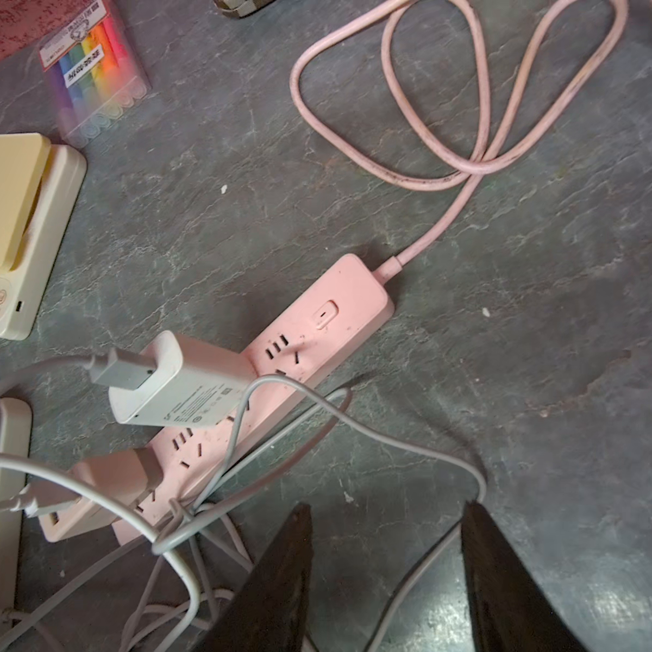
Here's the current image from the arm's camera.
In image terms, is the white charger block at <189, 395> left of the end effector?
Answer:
yes
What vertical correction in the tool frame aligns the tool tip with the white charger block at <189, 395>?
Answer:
1.3 inches down.
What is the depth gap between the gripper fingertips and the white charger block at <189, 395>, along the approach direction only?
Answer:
Approximately 3.7 inches.
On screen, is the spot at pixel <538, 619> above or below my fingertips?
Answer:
Below.
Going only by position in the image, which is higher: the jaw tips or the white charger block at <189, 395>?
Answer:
The white charger block at <189, 395>.
